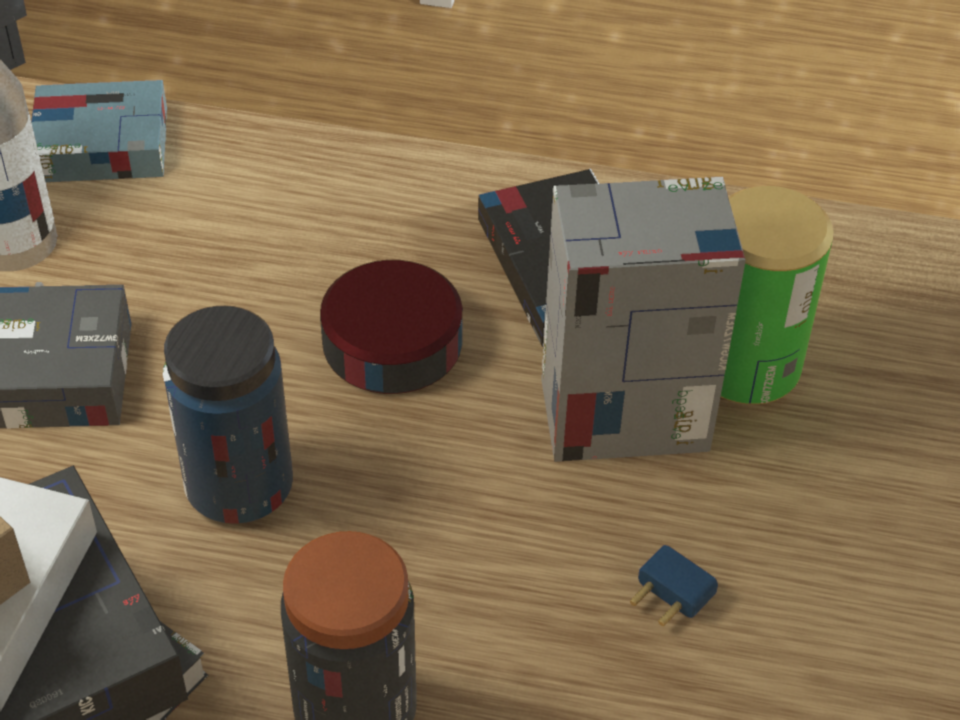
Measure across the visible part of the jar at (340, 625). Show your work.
Real size ≈ 6.1 cm
Edge pixels: (282, 627), (414, 624)
Size in pixels = √((414 − 282)² + (627 − 624)²) = 132 px
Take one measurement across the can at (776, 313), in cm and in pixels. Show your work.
Real size ≈ 13.0 cm
Edge pixels: (773, 400), (781, 187)
Size in pixels = √((781 − 773)² + (400 − 187)²) = 213 px
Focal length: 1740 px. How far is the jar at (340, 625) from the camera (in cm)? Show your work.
Distance from the camera = focal length × real size / size in pixels = 1740 × 6.1 / 132 = 80.4 cm
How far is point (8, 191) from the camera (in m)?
1.047
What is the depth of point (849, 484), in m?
0.994
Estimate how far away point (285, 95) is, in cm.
245.3
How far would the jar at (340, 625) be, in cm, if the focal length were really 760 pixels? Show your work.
Distance from the camera = focal length × real size / size in pixels = 760 × 6.1 / 132 = 35.1 cm
